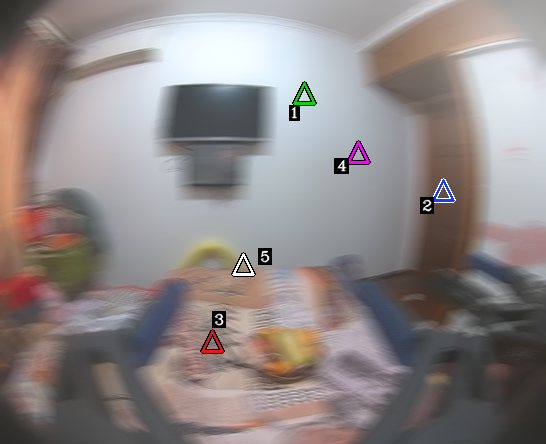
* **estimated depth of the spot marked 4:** 1.68 m
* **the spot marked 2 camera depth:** 1.57 m
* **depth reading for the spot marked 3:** 0.46 m
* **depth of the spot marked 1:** 1.47 m
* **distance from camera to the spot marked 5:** 1.58 m
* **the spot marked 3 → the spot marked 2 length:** 2.24 m
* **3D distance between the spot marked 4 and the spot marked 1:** 0.69 m
